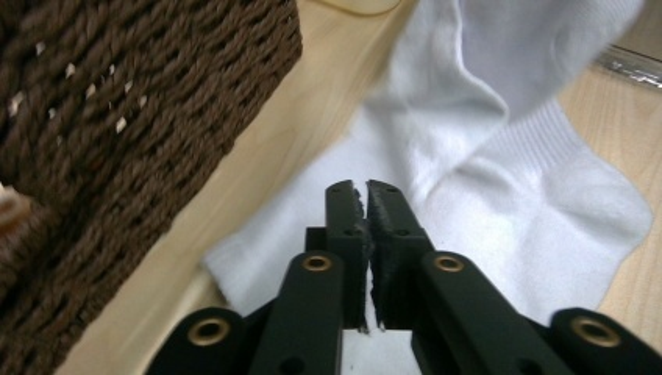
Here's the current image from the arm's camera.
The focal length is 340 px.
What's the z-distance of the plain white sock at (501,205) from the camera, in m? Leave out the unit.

0.166

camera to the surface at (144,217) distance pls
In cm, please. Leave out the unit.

15.1

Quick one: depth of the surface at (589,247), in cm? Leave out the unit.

15.5

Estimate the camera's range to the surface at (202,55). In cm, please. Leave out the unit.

14.4

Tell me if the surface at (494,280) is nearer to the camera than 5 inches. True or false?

False

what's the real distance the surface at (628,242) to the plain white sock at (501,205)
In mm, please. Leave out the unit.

57

